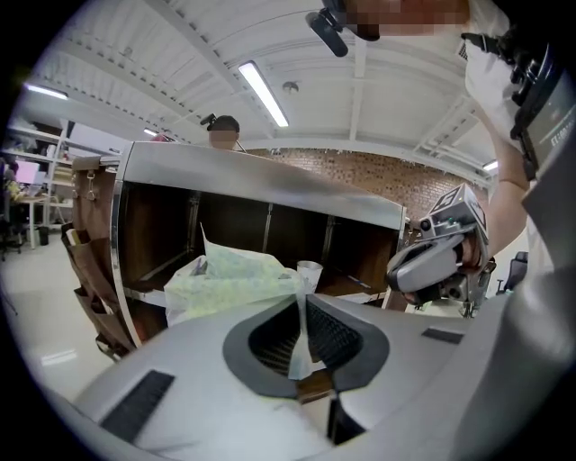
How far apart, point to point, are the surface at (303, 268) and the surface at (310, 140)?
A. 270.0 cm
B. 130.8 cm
A
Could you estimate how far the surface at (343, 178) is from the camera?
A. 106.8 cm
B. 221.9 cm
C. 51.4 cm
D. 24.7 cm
B
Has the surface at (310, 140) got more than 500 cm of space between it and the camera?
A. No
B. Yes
A
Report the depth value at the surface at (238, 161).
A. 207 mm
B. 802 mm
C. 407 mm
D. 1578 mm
A
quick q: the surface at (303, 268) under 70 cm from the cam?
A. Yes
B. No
A
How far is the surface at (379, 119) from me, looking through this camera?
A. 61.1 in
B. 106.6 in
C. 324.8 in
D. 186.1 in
A
